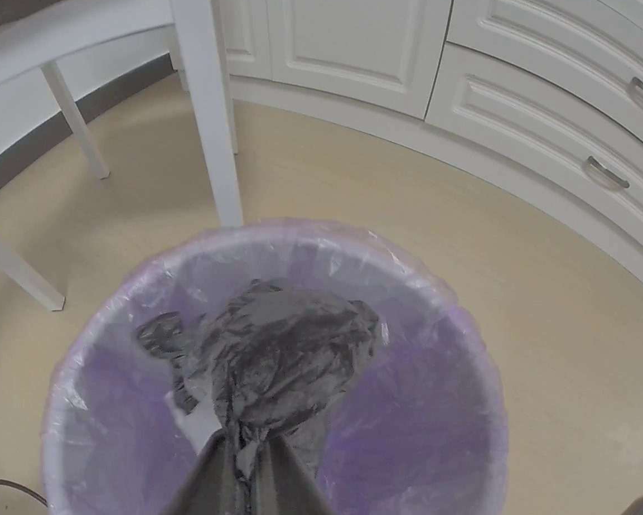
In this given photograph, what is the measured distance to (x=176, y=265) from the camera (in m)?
0.16

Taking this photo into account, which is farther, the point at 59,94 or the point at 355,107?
the point at 355,107

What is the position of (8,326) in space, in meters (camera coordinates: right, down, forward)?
(-0.548, 0.117, 0.310)

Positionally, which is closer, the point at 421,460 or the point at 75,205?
the point at 421,460

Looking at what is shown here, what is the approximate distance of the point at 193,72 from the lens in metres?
0.17

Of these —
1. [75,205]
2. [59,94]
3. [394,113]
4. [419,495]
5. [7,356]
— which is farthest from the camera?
[394,113]

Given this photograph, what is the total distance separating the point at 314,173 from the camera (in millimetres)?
609

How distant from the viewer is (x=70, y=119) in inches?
16.81

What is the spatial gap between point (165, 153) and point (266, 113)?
1.011 feet

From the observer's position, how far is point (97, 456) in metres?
0.10

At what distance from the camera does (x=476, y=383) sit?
0.451 feet

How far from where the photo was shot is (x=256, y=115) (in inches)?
29.86

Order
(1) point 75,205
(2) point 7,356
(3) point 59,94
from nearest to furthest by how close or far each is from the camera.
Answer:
1. (2) point 7,356
2. (3) point 59,94
3. (1) point 75,205

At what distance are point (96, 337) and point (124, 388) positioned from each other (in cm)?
4.0

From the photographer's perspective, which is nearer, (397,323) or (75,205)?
(397,323)

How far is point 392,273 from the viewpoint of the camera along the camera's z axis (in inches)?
6.62

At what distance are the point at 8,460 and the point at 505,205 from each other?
103.0 centimetres

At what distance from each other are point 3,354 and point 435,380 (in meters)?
0.61

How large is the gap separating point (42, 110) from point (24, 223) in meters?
0.44

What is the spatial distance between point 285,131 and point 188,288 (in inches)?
25.35

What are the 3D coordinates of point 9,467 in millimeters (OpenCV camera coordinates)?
(-419, 302, 186)

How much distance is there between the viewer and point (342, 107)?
0.71 metres

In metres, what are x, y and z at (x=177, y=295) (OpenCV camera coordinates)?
(-0.088, 0.023, 0.161)
